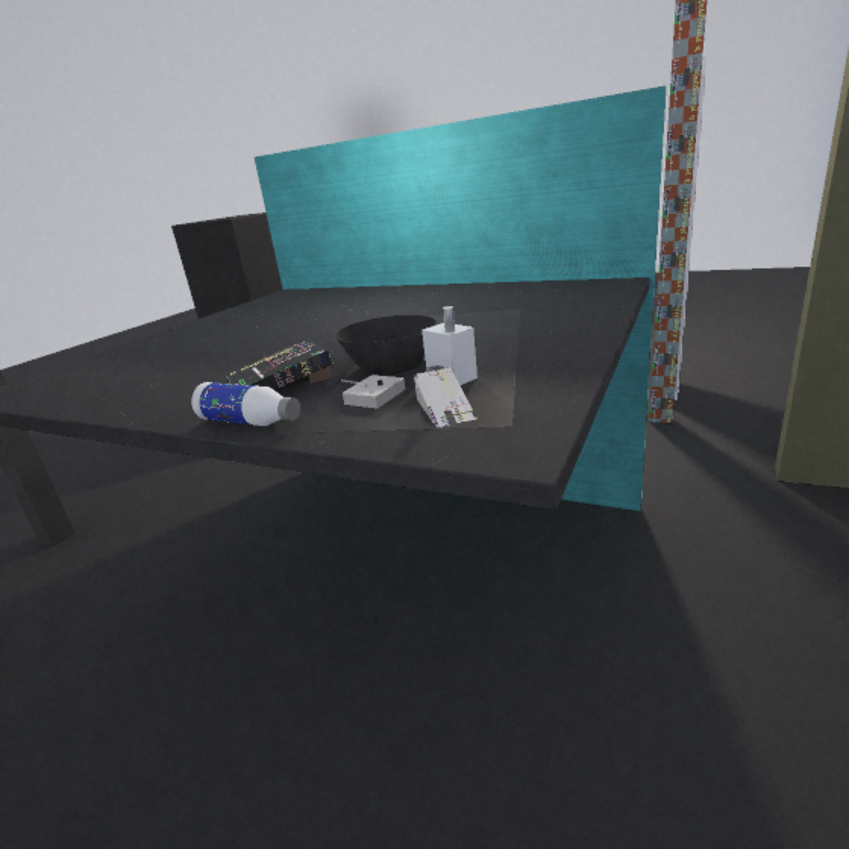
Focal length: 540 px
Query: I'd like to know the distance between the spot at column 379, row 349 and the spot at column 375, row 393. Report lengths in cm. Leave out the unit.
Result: 10.4
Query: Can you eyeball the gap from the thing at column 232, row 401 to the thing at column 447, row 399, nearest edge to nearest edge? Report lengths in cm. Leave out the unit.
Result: 15.8
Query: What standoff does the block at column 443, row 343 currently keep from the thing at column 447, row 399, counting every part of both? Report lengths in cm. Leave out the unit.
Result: 2.0
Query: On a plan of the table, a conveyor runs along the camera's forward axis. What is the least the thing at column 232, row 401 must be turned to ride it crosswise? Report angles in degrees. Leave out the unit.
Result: 26
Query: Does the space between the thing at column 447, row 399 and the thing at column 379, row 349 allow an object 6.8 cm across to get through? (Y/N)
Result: Y.
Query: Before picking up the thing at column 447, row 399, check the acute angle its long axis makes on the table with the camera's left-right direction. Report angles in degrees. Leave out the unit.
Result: 76
